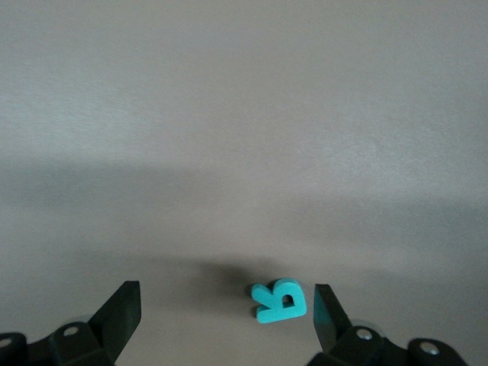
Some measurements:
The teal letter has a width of 30 mm.
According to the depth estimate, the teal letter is 197 mm from the camera.
